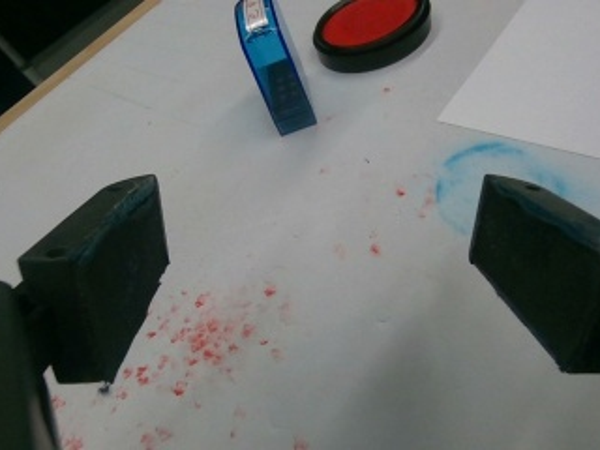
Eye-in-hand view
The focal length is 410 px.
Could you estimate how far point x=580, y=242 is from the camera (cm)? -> 7.3 cm
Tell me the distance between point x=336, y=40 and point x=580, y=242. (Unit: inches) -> 7.9 in
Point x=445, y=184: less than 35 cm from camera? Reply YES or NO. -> YES
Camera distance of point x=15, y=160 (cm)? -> 31.4 cm
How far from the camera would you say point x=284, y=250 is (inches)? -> 6.9 in
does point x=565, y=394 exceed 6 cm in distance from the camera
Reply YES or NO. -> YES
